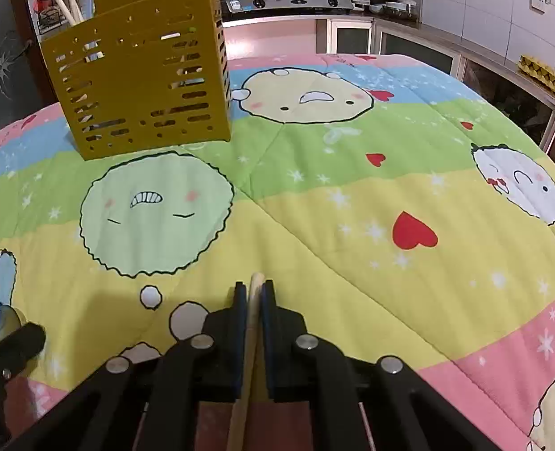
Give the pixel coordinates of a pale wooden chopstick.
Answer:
[247,353]

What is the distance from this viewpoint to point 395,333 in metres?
0.11

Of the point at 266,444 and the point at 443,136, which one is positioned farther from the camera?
the point at 443,136

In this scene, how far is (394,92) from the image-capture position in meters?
0.27

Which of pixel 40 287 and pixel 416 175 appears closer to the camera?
pixel 40 287

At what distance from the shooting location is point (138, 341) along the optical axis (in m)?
0.11

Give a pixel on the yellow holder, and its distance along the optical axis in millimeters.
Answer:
(144, 76), 170 millimeters

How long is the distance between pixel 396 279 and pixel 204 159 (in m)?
0.15

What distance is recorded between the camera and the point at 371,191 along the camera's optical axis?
0.16 meters

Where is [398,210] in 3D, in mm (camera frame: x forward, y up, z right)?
(151, 8, 72)

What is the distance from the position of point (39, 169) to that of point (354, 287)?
313 mm

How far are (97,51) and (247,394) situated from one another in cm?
24.2

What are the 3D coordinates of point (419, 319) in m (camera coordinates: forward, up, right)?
(0.110, -0.043, 0.067)

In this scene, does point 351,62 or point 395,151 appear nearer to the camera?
point 395,151

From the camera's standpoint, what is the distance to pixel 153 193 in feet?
0.56

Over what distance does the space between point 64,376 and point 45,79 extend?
1678 mm

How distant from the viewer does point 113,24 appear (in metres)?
0.13

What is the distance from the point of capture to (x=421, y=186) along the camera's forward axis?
0.16 m

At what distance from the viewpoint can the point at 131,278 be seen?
130 millimetres
